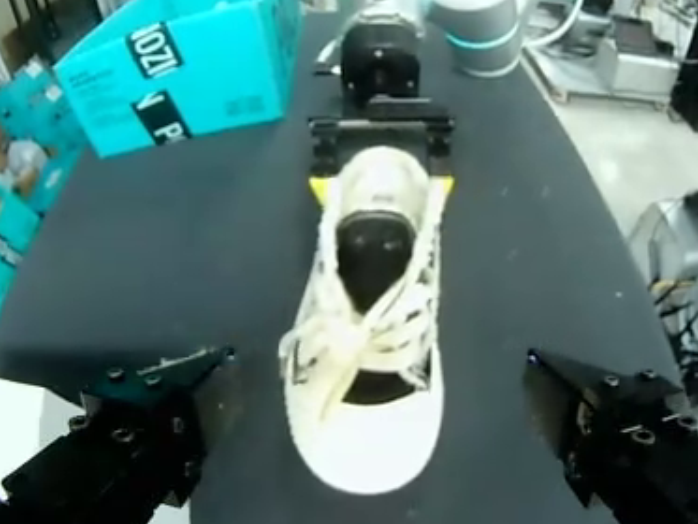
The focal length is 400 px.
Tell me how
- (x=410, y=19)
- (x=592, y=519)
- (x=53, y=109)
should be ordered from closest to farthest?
(x=592, y=519) < (x=410, y=19) < (x=53, y=109)

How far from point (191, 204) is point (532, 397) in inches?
14.86

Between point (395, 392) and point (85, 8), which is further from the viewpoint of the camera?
point (85, 8)

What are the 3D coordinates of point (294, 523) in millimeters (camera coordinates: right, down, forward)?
(-38, 170, 214)

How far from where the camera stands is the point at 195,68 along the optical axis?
0.387 m

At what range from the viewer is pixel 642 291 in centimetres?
27.0

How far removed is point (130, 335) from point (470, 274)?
0.295 m

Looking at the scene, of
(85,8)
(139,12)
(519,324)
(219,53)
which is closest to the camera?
(519,324)

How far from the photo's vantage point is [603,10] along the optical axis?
5.480 ft

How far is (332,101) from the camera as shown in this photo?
47.4cm

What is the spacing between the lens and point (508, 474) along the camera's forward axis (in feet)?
0.706

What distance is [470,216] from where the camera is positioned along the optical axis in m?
0.340

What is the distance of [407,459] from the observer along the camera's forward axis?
0.652 feet

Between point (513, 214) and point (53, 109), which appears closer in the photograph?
point (513, 214)

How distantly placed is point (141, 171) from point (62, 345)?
23.7cm

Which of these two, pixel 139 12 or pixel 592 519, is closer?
pixel 592 519

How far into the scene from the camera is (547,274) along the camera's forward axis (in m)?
0.296

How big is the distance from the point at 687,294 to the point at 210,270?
1.059 m

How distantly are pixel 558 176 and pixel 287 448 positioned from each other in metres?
0.350

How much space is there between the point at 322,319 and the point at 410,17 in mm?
308

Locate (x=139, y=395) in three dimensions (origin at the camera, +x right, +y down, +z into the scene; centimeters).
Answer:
(-4.4, 2.9, 7.1)

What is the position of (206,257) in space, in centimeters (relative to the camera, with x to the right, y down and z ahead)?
(-13.1, -0.2, 34.8)

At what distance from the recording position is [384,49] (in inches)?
10.75
